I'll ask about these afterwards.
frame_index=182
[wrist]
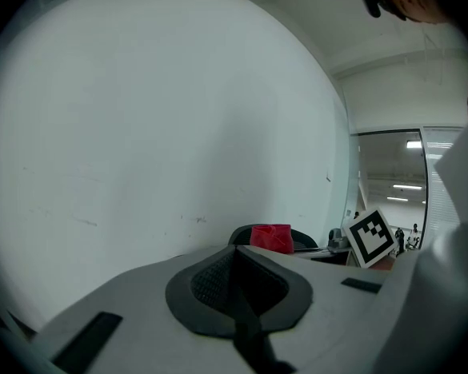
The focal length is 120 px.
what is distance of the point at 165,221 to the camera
26.4 centimetres
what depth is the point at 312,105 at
58.5 centimetres
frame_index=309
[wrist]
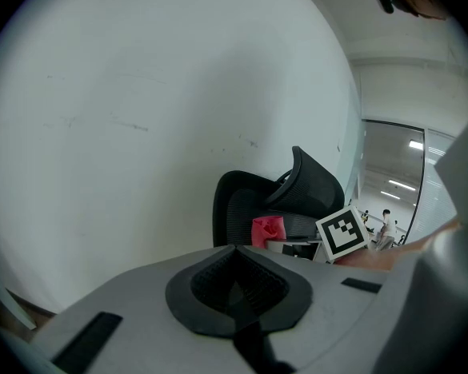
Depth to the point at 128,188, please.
19.6 centimetres
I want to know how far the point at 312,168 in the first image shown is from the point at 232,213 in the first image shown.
51.1 centimetres
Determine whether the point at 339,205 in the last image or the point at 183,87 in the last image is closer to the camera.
the point at 183,87 in the last image
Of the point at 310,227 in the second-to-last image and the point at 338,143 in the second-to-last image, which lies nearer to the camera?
the point at 310,227 in the second-to-last image
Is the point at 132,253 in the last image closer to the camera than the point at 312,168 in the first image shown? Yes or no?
yes
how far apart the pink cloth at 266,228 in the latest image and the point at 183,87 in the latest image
34.9 centimetres
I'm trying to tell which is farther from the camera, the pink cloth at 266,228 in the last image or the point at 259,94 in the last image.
the point at 259,94 in the last image
